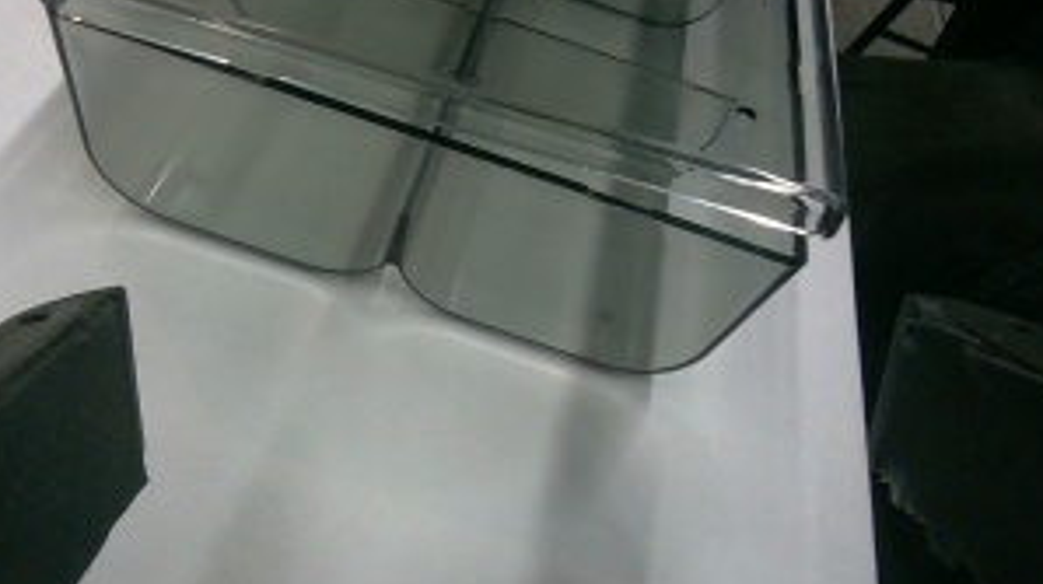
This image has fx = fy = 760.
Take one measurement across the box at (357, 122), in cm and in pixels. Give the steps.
Physical span ≈ 13.1 cm
Opposite edges: (78, 122), (841, 122)
Apparent span = 841 - 78 = 763 px
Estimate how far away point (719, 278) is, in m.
0.12
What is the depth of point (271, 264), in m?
0.15
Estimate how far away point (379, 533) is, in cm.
12.5
